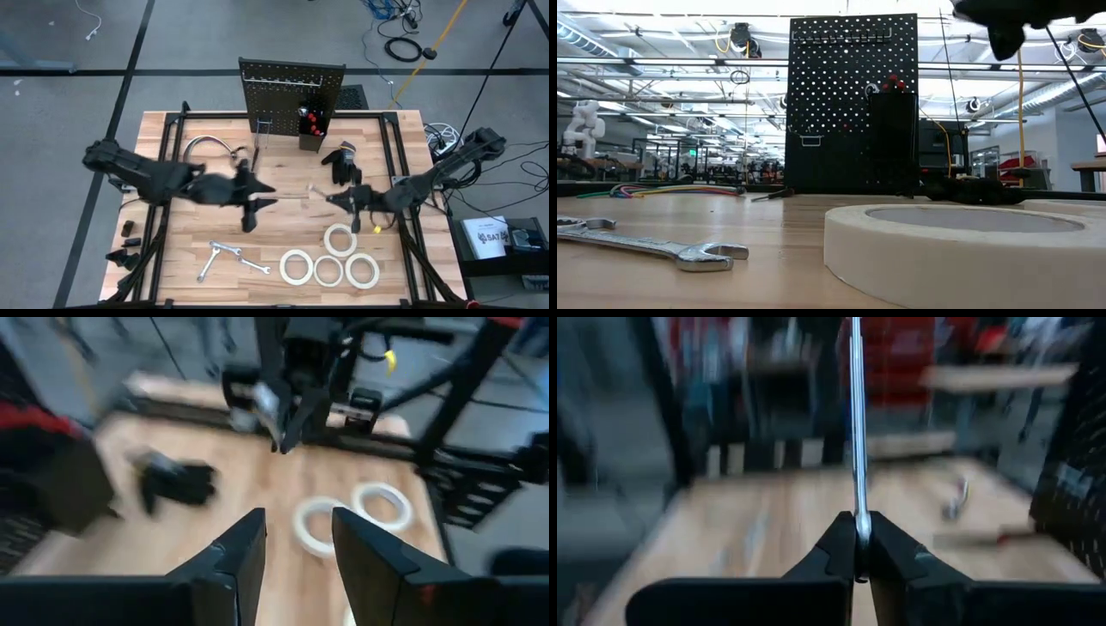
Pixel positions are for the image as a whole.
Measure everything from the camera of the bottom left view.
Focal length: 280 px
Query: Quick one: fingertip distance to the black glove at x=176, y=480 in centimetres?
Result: 42.7
